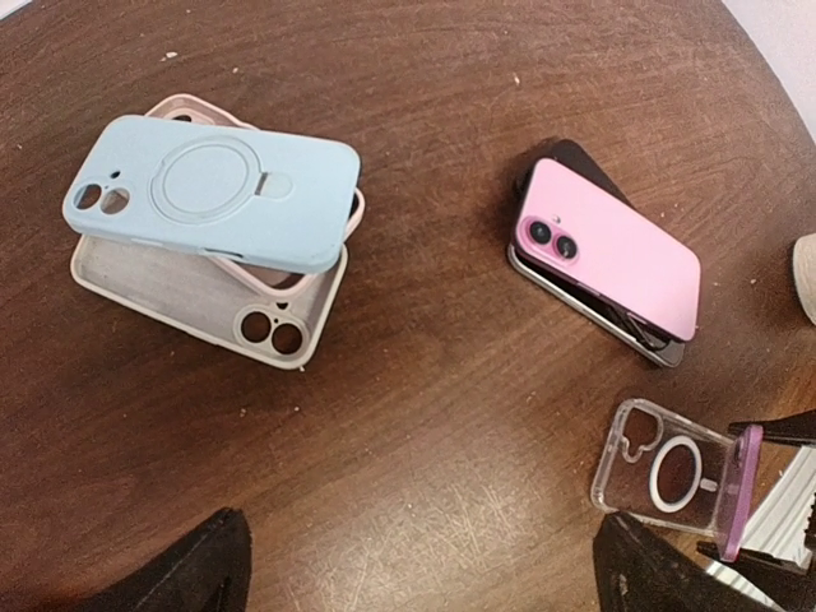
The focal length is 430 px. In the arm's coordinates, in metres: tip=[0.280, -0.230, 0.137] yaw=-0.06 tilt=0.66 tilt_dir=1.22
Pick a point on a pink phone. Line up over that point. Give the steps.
Pink phone: pixel (576, 230)
Spot straight below the gripper: (370, 468)
Offset right in the image ≈ 0.113 m
Offset up in the image ≈ 0.133 m
Image right, in the arm's axes = (cos(yaw), sin(yaw)) = (cos(-0.06), sin(-0.06)) = (0.998, -0.060)
Image up, in the arm's axes = (-sin(yaw), cos(yaw)) = (0.060, 0.998)
Move = offset right × image right + offset up × image up = 0.113 × (0.998, -0.060) + 0.133 × (0.060, 0.998) = (0.121, 0.126) m
Target = tip + move = (0.280, -0.230) + (0.121, 0.126) = (0.401, -0.104) m
Length of the move = √(0.121² + 0.126²) = 0.175 m
Lined up to begin with (within 0.02 m)? 0.175 ≥ 0.02, so no
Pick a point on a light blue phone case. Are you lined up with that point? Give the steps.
Light blue phone case: pixel (262, 198)
Spot straight below the gripper: (370, 468)
Offset right in the image ≈ -0.060 m
Offset up in the image ≈ 0.127 m
Image right, in the arm's axes = (cos(yaw), sin(yaw)) = (cos(-0.06), sin(-0.06)) = (0.998, -0.060)
Image up, in the arm's axes = (-sin(yaw), cos(yaw)) = (0.060, 0.998)
Move = offset right × image right + offset up × image up = -0.060 × (0.998, -0.060) + 0.127 × (0.060, 0.998) = (-0.052, 0.130) m
Target = tip + move = (0.280, -0.230) + (-0.052, 0.130) = (0.228, -0.100) m
Length of the move = √((-0.052)² + 0.130²) = 0.140 m
Lined up (within 0.02 m)? 0.140 ≥ 0.02, so no
